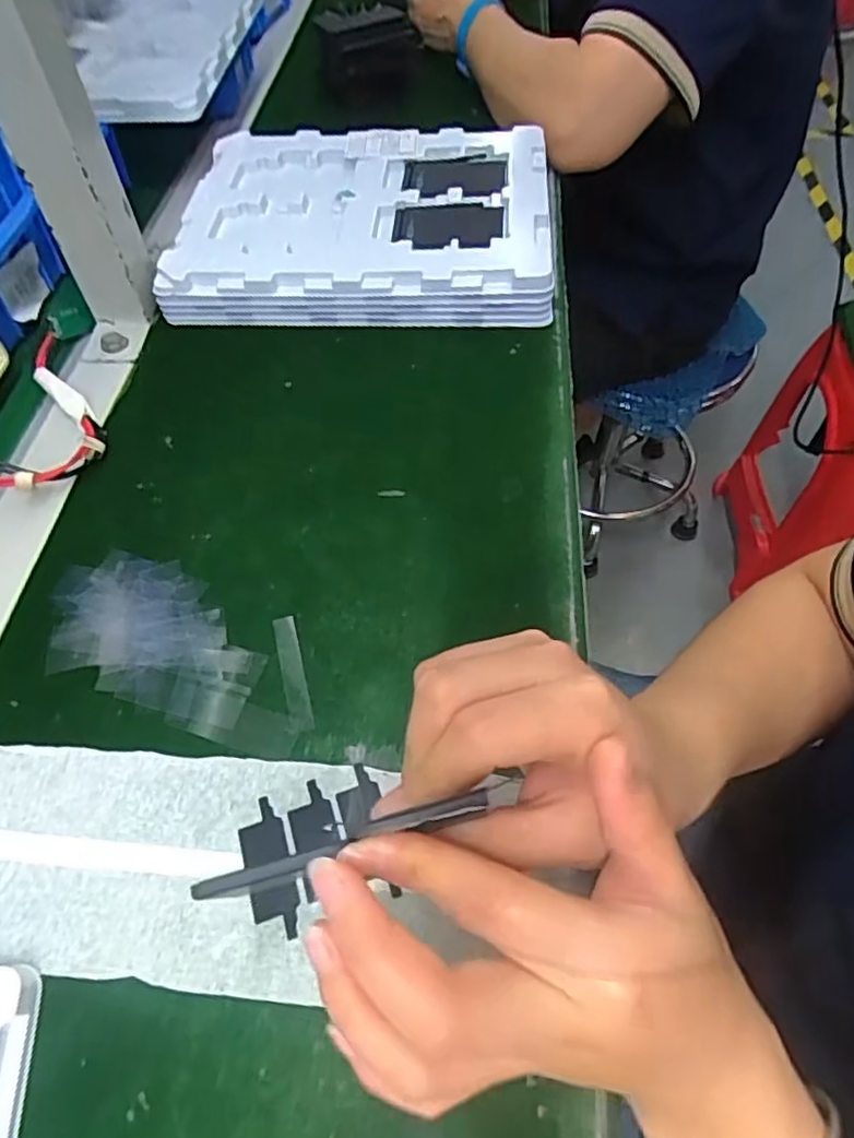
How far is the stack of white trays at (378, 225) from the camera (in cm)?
52.4
